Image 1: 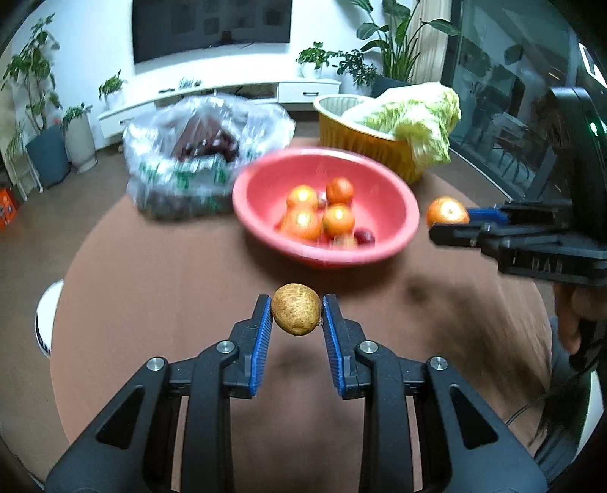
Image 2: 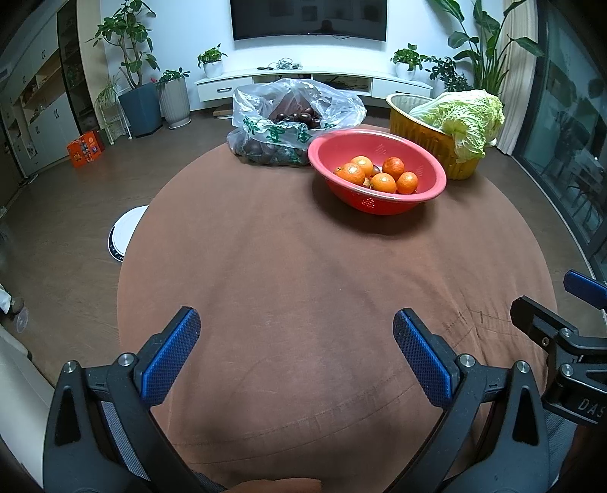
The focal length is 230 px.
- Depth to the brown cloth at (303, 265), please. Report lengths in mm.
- 247 millimetres.
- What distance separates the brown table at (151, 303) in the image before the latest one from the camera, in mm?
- That's 192 millimetres.
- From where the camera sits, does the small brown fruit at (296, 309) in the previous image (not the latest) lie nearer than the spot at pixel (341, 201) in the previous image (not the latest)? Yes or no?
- Yes.
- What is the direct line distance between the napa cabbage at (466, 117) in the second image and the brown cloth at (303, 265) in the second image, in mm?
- Roughly 316 millimetres in a straight line.
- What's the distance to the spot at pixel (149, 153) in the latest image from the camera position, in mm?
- That's 1588 millimetres.
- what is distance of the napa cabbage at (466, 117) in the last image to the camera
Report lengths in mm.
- 236 millimetres.
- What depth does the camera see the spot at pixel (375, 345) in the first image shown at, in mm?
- 76 millimetres from the camera.
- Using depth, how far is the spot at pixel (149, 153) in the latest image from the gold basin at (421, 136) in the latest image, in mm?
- Around 2009 millimetres.
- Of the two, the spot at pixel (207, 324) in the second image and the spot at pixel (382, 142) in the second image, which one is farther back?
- That's the spot at pixel (382, 142) in the second image.
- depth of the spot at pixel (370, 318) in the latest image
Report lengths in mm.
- 204 millimetres.
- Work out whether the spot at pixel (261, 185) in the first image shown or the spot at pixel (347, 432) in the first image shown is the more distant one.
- The spot at pixel (261, 185) in the first image shown sits farther back.
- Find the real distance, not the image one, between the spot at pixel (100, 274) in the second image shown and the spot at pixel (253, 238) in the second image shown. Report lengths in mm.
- 1075 millimetres or so.
